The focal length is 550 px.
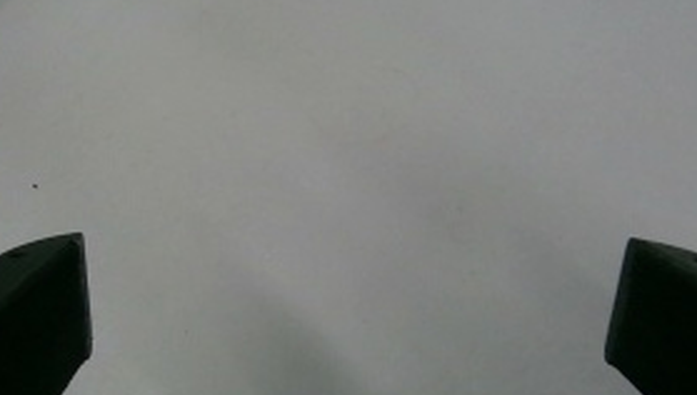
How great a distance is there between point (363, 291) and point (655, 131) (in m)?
0.099

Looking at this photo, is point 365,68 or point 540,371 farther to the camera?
point 365,68

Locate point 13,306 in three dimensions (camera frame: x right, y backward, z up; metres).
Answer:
(-0.045, -0.068, -0.015)

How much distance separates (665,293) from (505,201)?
88mm

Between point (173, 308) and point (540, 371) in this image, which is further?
point (173, 308)

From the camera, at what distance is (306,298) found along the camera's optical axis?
0.162 meters

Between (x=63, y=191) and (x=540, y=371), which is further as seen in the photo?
(x=63, y=191)

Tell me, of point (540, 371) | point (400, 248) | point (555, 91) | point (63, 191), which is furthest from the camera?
point (63, 191)

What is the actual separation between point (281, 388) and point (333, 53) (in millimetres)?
133

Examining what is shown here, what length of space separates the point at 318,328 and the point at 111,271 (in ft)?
0.260

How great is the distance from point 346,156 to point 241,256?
50mm

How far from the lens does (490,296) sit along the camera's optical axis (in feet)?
0.499

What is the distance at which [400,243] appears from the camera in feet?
0.546

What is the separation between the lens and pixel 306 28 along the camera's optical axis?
0.234 meters

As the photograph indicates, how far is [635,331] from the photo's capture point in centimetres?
8.7

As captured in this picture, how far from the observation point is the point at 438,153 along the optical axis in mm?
183

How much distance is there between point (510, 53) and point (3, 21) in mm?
278

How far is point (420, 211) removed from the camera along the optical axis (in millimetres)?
172

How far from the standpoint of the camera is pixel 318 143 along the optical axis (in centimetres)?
19.5

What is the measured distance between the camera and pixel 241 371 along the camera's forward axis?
0.501 ft

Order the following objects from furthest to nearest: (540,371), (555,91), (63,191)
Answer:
(63,191) → (555,91) → (540,371)

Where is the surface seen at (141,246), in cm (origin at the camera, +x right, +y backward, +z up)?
(-7.3, -18.5, -1.7)

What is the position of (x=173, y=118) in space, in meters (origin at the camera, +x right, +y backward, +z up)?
(-0.072, -0.219, 0.032)
